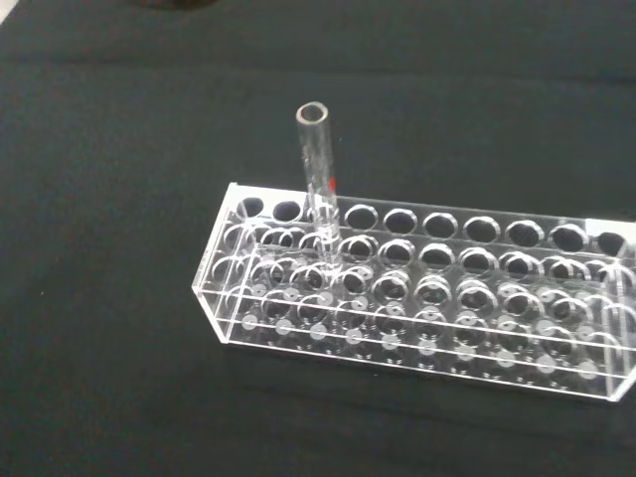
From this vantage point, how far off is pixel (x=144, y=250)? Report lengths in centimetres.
46.1 centimetres.
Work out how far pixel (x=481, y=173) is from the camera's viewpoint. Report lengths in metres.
0.477 metres.
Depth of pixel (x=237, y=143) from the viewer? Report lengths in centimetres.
51.9 centimetres.
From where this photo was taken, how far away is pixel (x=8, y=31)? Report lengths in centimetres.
63.9 centimetres.
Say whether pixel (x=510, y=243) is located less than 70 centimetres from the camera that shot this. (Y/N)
Y.
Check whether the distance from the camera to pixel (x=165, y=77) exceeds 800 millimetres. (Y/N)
N.
